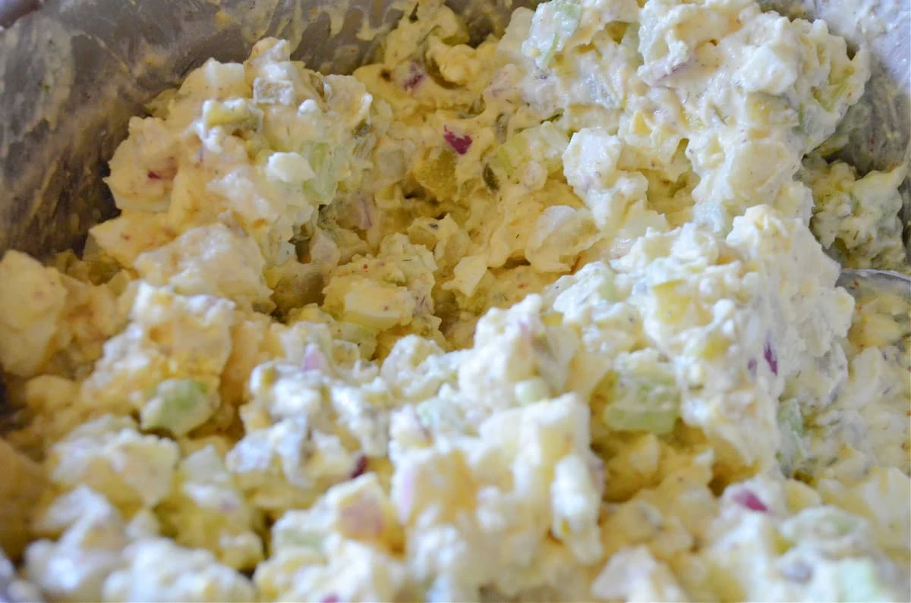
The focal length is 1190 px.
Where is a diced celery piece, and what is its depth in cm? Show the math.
Location: (642, 406)
Endpoints: (606, 404), (679, 408)
Size in pixels = sqrt((679 - 606)^2 + (408 - 404)^2) = 73 px
True size: about 1.1 cm
Distance = focal length * true size / size in pixels = 1190 * 1.1 / 73 = 17.9 cm
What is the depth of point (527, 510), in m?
0.164
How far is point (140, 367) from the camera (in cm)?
18.1
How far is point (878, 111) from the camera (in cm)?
23.3
